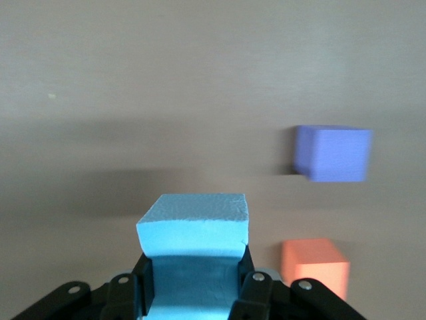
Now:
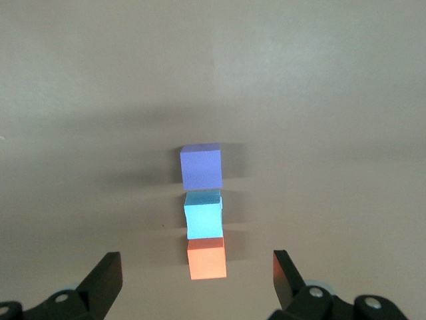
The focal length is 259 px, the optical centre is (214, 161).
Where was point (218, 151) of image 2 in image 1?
[367, 132]
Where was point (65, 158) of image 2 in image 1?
[131, 131]
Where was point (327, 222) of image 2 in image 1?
out of view
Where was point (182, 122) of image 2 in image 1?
[300, 93]
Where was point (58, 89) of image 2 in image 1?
[138, 31]
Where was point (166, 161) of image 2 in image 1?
[269, 145]
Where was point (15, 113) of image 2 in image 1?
[69, 62]
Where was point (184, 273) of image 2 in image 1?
hidden
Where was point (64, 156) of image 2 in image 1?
[129, 128]
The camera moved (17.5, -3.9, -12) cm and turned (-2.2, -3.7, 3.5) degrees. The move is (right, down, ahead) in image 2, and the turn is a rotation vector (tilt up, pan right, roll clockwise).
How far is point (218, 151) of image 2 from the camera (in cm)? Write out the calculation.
Same point in image 1: (367, 132)
Lens distortion: small
With the camera's turn undone = (367, 132) rotated by (2.2, 3.7, -3.5) degrees = (389, 110)
Shift in x = 389 - 218 = 171 px
Pixels from centre = 389 - 214 = 175 px
Depth = (focal length * move right - pixels from centre * move ahead) / shift = (259 * 17.5 - 175 * (-12)) / 171 = (4532.5 - (-2100)) / 171 = 6632.5 / 171 = 38.8 cm
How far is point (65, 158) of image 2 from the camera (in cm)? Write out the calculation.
Same point in image 1: (131, 131)
Lens distortion: small
With the camera's turn undone = (131, 131) rotated by (2.2, 3.7, -3.5) degrees = (147, 126)
Shift in x = 147 - 65 = 82 px
Pixels from centre = 147 - 214 = -67 px
Depth = (focal length * move right - pixels from centre * move ahead) / shift = (259 * 17.5 - (-67) * (-12)) / 82 = (4532.5 - 804) / 82 = 3728.5 / 82 = 45.5 cm
